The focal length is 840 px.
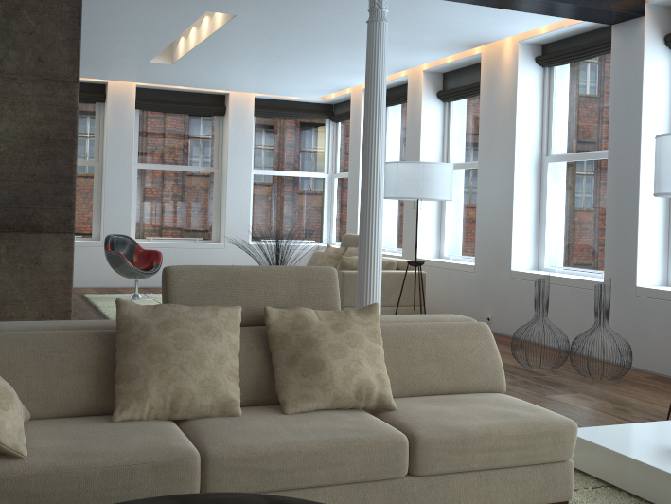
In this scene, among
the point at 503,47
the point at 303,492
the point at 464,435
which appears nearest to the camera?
the point at 303,492

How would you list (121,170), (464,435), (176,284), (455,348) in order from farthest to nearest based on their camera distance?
1. (121,170)
2. (455,348)
3. (176,284)
4. (464,435)

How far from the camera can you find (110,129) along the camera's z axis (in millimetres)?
12205

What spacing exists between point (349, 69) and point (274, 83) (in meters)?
1.71

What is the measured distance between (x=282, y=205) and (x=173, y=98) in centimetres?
242

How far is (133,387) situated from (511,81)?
6.38 m

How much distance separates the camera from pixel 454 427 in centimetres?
327

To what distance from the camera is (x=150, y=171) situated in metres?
12.8

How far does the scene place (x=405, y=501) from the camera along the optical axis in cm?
316

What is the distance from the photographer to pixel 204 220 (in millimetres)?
13152

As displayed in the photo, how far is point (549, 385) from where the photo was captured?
20.1 feet

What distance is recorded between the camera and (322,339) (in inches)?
138

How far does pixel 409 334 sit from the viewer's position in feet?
12.6

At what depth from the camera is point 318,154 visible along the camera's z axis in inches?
545

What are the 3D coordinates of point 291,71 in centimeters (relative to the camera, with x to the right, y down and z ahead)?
(-56, -231, 1068)

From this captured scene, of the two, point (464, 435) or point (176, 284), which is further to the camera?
point (176, 284)

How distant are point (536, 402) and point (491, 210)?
365 cm

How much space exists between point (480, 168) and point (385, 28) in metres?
3.34

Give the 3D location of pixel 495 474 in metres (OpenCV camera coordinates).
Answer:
(0.62, 0.86, 3.31)

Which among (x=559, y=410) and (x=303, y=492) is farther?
(x=559, y=410)

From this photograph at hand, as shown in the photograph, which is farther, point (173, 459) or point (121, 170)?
point (121, 170)

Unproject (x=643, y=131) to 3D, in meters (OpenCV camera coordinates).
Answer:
(2.52, -0.99, 6.83)

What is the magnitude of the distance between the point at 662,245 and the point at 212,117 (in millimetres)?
8005
